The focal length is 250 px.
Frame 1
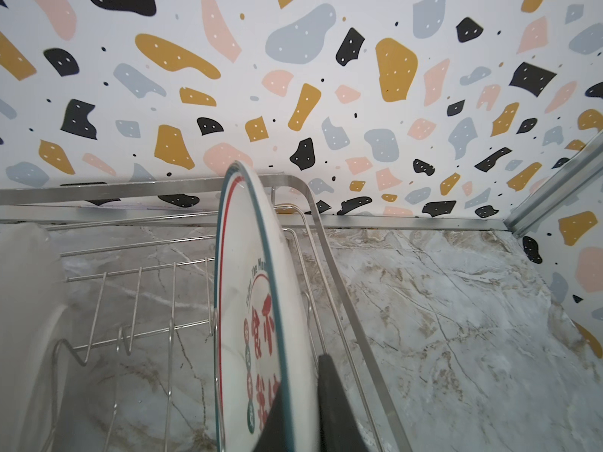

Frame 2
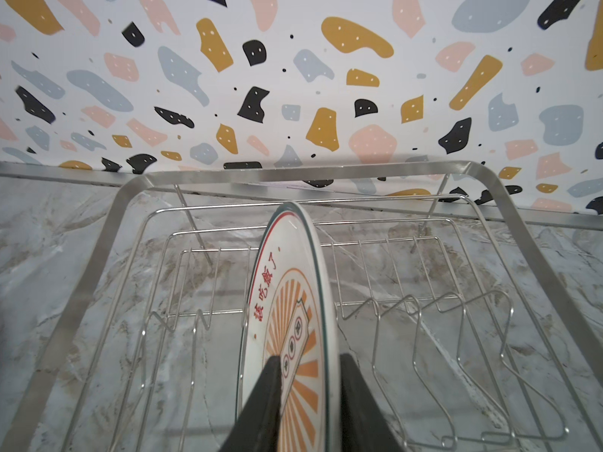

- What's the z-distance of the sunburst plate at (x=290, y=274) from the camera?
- 0.157 metres
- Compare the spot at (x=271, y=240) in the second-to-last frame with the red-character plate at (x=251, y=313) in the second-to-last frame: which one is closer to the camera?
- the spot at (x=271, y=240) in the second-to-last frame
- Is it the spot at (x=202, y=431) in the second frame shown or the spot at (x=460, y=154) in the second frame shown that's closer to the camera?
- the spot at (x=202, y=431) in the second frame shown
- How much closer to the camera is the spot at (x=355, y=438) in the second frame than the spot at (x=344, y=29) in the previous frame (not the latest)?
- 0.161 metres
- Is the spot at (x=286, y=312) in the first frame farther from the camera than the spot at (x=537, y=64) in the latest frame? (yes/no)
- no
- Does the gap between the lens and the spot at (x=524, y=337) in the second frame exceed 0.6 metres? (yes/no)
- no
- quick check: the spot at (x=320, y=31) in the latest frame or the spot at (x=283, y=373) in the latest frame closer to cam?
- the spot at (x=283, y=373) in the latest frame
